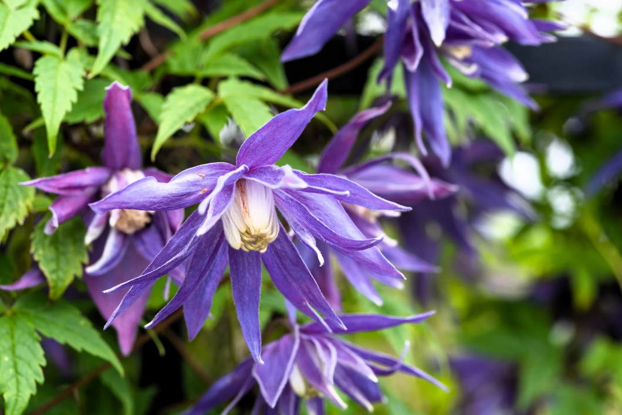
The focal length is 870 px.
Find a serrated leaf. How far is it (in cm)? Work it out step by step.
Position in the image: (64, 325)
Endpoints: (19, 298), (122, 367)
Size in the image = √((122 - 19)² + (367 - 298)²) = 124 px
Physical size ≈ 3.6 cm
Distance = focal length · physical size / size in the image = 870 · 3.6 / 124 = 25.3 cm
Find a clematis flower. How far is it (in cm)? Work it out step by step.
Position in the image: (252, 227)
Endpoints: (111, 289), (406, 207)
Size in the image = √((406 - 111)² + (289 - 207)²) = 306 px
Physical size ≈ 7.4 cm
Distance = focal length · physical size / size in the image = 870 · 7.4 / 306 = 21.0 cm
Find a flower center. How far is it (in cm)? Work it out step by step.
Position in the image: (251, 217)
Endpoints: (249, 250), (252, 180)
Size in the image = √((252 - 249)² + (250 - 180)²) = 70 px
Physical size ≈ 1.7 cm
Distance = focal length · physical size / size in the image = 870 · 1.7 / 70 = 21.1 cm
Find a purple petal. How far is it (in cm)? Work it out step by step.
Position in the image: (168, 191)
Endpoints: (93, 208), (234, 169)
Size in the image = √((234 - 93)² + (208 - 169)²) = 146 px
Physical size ≈ 3.4 cm
Distance = focal length · physical size / size in the image = 870 · 3.4 / 146 = 20.3 cm
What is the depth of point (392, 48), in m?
0.264
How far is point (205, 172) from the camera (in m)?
0.206
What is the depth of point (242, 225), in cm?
21.3
